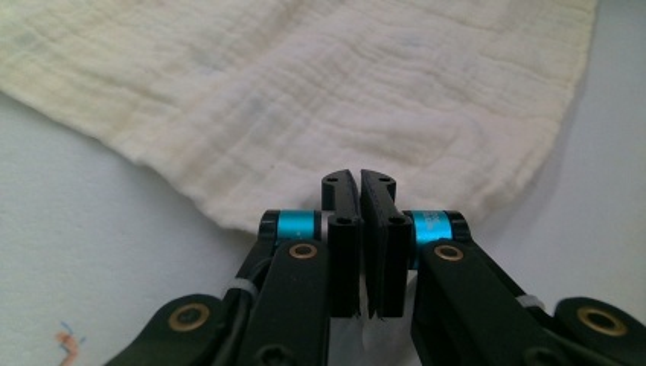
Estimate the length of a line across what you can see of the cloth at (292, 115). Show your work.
Physical size ≈ 22.4 cm
Edge pixels: (49, 115), (564, 115)
Size in the image = 564 − 49 = 515 px
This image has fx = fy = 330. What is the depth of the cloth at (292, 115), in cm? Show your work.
Distance from the camera = focal length × physical size / size in the image = 330 × 22.4 / 515 = 14.4 cm
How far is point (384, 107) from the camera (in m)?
0.15
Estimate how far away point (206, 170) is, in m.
0.12
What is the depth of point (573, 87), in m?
0.16
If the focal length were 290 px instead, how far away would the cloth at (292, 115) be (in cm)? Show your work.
Distance from the camera = focal length × physical size / size in the image = 290 × 22.4 / 515 = 12.6 cm
